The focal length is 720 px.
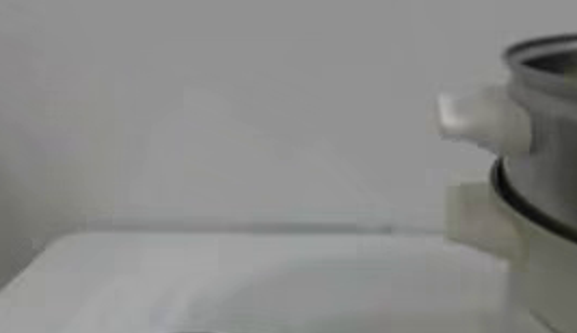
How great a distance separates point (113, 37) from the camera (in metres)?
0.701

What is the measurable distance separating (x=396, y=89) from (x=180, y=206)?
0.252 m

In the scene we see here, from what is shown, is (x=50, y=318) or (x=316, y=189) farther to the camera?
(x=316, y=189)

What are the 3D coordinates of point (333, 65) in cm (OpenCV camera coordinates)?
(4.4, -9.6, 68.9)

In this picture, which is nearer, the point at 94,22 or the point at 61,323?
the point at 61,323

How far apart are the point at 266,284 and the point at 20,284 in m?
0.222

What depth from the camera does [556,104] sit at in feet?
1.060

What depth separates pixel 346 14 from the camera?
67.3 cm

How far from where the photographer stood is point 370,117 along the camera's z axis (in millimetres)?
700

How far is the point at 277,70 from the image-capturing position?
695 mm

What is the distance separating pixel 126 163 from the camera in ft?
2.421

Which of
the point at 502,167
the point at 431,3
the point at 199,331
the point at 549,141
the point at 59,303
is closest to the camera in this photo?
the point at 549,141

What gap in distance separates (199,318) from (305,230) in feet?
0.660

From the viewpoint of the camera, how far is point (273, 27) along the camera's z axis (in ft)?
2.241

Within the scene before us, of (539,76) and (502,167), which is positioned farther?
(502,167)

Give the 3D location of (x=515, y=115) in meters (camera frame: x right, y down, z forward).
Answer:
(0.113, -0.025, 0.352)

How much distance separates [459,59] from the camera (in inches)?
26.56

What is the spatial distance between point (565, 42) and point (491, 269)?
0.242m

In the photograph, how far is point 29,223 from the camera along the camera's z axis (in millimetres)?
767

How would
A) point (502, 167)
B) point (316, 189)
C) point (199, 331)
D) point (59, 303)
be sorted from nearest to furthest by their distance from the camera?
point (502, 167), point (199, 331), point (59, 303), point (316, 189)

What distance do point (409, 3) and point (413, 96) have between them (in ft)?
0.287

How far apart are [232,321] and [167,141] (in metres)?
0.234

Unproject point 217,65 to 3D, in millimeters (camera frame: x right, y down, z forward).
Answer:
(-68, -96, 700)
